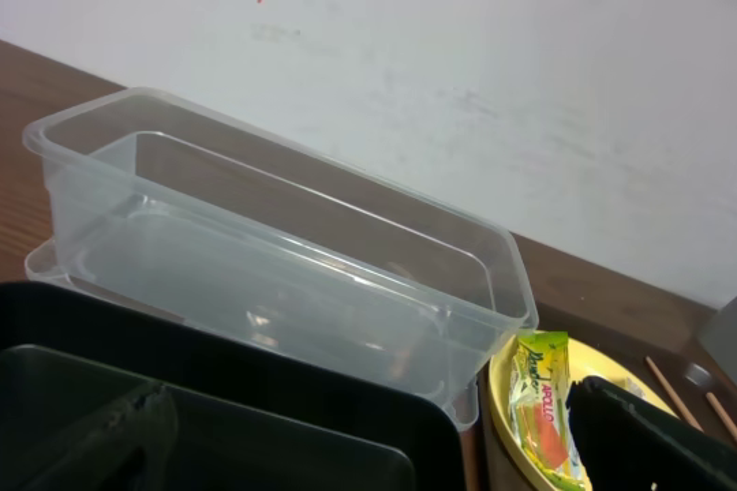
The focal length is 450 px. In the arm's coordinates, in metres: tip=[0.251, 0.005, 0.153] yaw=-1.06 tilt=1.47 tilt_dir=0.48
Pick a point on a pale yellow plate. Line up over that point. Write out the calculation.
Pale yellow plate: pixel (588, 362)
Spot straight below the gripper: below the picture
Error right in the picture ≈ 0.268 m
Error up in the picture ≈ 0.225 m
Picture right, in the arm's axes = (cos(yaw), sin(yaw)) = (cos(-1.06), sin(-1.06)) = (0.489, -0.872)
Picture up, in the arm's axes = (-sin(yaw), cos(yaw)) = (0.872, 0.489)
Move = error right * picture right + error up * picture up = 0.268 * (0.489, -0.872) + 0.225 * (0.872, 0.489) = (0.327, -0.124) m
Target = tip + move = (0.251, 0.005) + (0.327, -0.124) = (0.578, -0.119) m
Length of the move = sqrt(0.327^2 + (-0.124)^2) = 0.350 m
Already lined up (within 0.02 m)? 0.350 >= 0.02, so no
